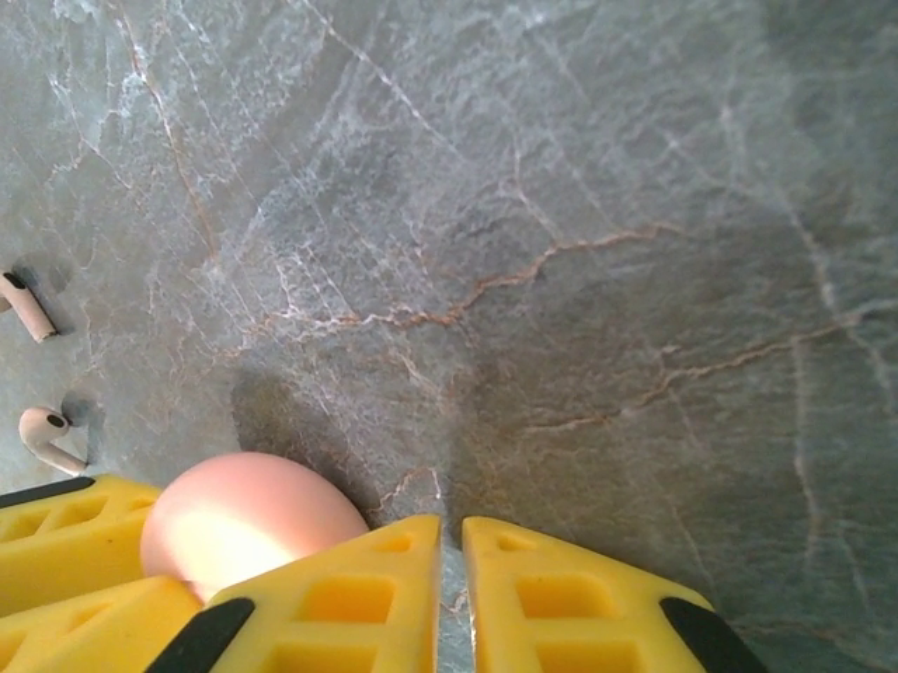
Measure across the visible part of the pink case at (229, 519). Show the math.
True span ~ 4.0 cm
Edge pixels: (141, 557), (325, 479)
Span in the image = sqrt((325 - 141)**2 + (557 - 479)**2) = 200 px
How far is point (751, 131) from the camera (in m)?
0.046
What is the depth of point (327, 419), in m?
0.103
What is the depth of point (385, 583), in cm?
6.9
